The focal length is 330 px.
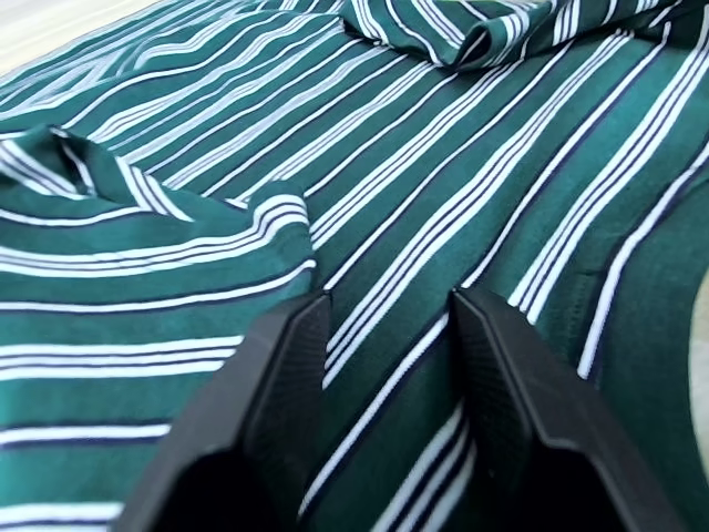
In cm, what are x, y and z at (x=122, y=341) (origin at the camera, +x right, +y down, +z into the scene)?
(-6.5, 1.6, 9.2)

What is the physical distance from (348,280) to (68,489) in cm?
8.4

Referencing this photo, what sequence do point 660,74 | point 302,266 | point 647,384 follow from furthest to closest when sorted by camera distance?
point 660,74
point 302,266
point 647,384

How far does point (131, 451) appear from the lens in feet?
0.250

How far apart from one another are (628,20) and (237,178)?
0.204 metres

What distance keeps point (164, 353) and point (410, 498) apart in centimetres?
7.2

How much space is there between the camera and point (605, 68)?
0.151 meters

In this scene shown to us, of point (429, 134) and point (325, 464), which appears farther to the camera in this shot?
point (429, 134)

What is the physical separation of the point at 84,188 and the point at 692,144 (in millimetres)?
227

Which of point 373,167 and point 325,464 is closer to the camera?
point 325,464

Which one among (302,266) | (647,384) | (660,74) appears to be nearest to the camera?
(647,384)

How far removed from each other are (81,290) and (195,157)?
80mm

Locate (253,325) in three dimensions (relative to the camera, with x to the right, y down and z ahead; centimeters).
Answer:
(-2.3, 0.9, 7.1)

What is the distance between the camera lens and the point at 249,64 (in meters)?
0.197

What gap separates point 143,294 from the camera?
101 mm

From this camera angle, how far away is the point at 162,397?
0.083 meters

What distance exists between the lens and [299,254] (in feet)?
0.362

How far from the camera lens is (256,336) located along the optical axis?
0.068 m

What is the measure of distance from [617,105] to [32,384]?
0.214 m

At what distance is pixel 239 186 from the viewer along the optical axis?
13.9 centimetres

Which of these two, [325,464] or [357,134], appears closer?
[325,464]

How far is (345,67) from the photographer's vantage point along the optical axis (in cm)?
18.5

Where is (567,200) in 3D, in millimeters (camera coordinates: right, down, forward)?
(68, -28, 112)
